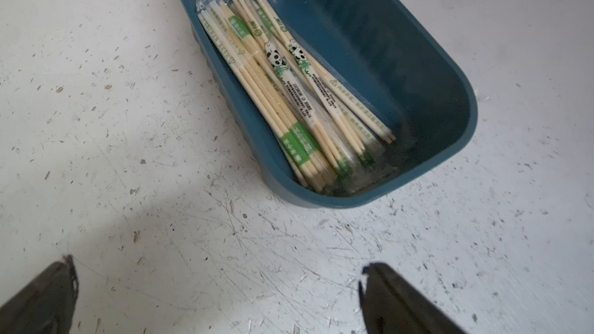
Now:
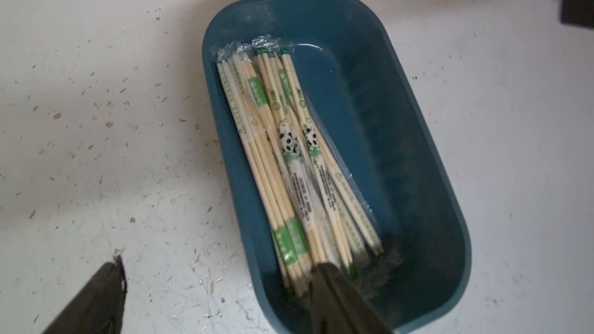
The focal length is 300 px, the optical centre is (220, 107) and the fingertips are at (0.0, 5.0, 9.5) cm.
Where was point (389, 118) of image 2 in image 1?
[365, 14]
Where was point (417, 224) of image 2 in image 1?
[418, 101]
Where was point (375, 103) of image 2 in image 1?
[350, 11]
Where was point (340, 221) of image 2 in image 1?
[343, 117]
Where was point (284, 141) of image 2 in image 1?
[272, 58]
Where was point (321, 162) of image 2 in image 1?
[312, 71]
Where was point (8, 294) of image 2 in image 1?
[32, 250]
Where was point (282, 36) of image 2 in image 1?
out of view
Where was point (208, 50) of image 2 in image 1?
[186, 4]
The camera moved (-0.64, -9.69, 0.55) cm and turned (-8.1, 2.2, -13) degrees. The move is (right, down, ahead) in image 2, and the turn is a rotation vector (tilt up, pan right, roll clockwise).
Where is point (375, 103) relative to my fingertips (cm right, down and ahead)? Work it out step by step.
Same point in image 1: (350, 11)
Lens distortion: small
With the camera's turn undone = (350, 11) rotated by (8.1, -2.2, 13) degrees = (366, -3)
Disparity in y = -3 - 103 = -106 px
Pixels from centre = -3 - 107 = -110 px
Depth = (focal length * move down - pixels from centre * move ahead) / disparity = (300 * (-9.69) - (-110) * 0.55) / (-106) = (-2907 - (-60.5)) / (-106) = -2846.5 / (-106) = 26.9 cm
Right of the camera = (x - centre x) * depth / focal length = (375 - 220) * 26.9 / 300 = 13.9 cm
Down from the camera = (y - centre y) * depth / focal length = (103 - 107) * 26.9 / 300 = -0.4 cm
From the fingertips = (right, down, depth) - fingertips = (13.9, -0.4, 26.9) - (0.0, 5.0, 9.5) = (13.9, -5.4, 17.4) cm
Between the fingers? no
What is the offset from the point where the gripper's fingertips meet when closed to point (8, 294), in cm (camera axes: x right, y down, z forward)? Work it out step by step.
Same point in image 1: (32, 250)
Lens distortion: small
With the camera's turn undone = (32, 250) rotated by (8.1, -2.2, 13) degrees = (2, 159)
Disparity in y = 159 - 294 = -135 px
Pixels from centre = 159 - 107 = 52 px
Depth = (focal length * move down - pixels from centre * move ahead) / disparity = (300 * (-9.69) - 52 * 0.55) / (-135) = (-2907 - 28.6) / (-135) = -2935.6 / (-135) = 21.7 cm
Right of the camera: about -15.4 cm
Down from the camera: about 12.7 cm
From the fingertips = (right, down, depth) - fingertips = (-15.4, 12.7, 21.7) - (0.0, 5.0, 9.5) = (-15.4, 7.7, 12.2) cm
Between the fingers? no
